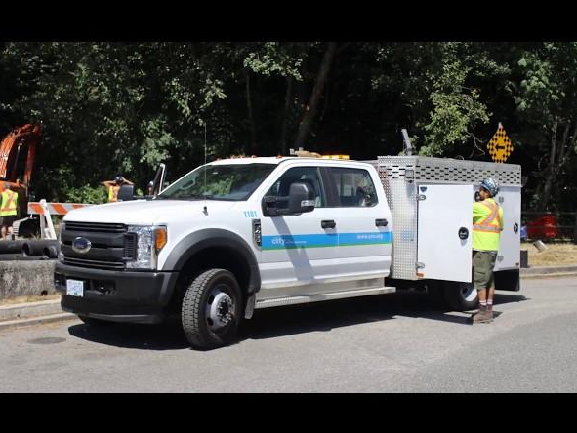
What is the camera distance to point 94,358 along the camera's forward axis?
6.65 meters

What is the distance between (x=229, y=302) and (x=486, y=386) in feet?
9.48

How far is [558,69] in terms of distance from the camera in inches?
416

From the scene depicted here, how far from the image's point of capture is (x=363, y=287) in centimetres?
899

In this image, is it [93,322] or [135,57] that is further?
[135,57]

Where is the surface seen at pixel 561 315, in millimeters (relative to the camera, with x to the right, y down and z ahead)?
(3047, 1105, 7753)

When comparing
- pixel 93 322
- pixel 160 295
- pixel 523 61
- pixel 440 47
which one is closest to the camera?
pixel 160 295

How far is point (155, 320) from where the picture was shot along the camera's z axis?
22.7 ft

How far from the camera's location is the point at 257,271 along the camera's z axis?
764cm

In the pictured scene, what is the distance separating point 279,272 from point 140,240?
1.78m

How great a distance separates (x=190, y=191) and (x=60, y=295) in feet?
7.67

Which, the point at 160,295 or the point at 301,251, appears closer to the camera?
the point at 160,295

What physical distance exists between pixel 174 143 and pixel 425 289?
31.3ft

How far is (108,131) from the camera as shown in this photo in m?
18.1

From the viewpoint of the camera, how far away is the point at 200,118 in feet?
58.0

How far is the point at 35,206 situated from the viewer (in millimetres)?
12835

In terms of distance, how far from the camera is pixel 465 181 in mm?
9962

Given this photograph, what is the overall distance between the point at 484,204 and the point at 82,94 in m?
12.5

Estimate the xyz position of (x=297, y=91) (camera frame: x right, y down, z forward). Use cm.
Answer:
(26, -370, 2057)

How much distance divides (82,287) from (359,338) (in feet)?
10.4

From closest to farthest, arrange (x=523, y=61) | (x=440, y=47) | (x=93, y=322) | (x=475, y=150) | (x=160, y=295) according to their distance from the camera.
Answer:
(x=160, y=295) < (x=93, y=322) < (x=523, y=61) < (x=440, y=47) < (x=475, y=150)

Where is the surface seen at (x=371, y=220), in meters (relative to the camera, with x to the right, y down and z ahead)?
(1.07, 0.06, 9.02)

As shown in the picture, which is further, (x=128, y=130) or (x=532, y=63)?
(x=128, y=130)
